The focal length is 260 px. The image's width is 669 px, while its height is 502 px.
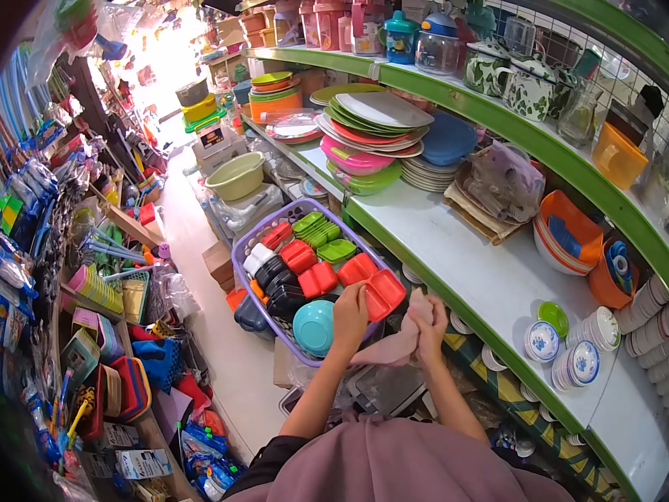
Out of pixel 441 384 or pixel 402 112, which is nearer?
pixel 441 384

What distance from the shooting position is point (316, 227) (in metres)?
0.74

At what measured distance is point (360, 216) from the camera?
680 millimetres

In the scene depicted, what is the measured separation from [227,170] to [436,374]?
1016 millimetres

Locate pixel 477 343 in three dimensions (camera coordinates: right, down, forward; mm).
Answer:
(355, 234, 544)

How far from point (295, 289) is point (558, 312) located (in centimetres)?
65.1

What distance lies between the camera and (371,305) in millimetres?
499

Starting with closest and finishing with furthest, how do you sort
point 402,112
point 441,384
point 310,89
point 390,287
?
point 441,384
point 390,287
point 402,112
point 310,89

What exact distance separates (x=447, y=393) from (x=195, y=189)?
5.945 ft

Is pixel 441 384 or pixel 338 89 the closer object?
pixel 441 384

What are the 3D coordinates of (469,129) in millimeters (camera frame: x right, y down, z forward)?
(351, -324, 555)

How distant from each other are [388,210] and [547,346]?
0.52 m

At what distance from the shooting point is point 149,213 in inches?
71.37

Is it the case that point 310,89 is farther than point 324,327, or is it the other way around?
point 310,89

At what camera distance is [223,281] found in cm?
157.0

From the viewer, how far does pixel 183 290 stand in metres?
1.52

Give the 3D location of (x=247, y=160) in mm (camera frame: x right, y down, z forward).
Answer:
(-359, -364, 961)

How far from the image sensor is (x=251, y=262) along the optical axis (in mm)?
757

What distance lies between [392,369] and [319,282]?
0.36 m

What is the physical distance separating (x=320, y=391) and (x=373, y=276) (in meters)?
0.24

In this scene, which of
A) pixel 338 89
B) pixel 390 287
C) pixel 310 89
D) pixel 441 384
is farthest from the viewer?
pixel 310 89

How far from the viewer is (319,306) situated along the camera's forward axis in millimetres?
648

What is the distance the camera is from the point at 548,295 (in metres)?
0.47
